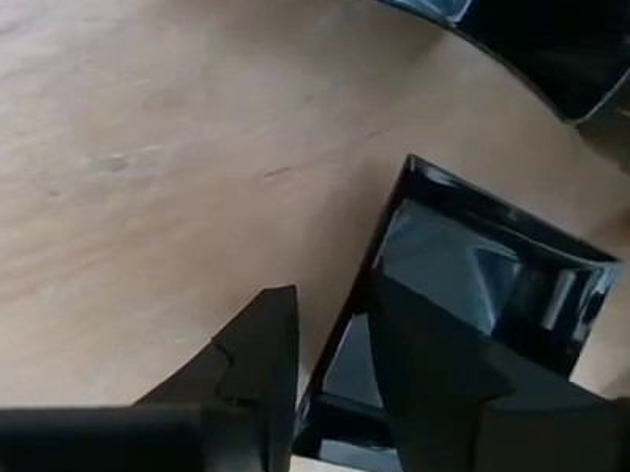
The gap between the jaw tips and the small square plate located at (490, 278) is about 0.043 meters.
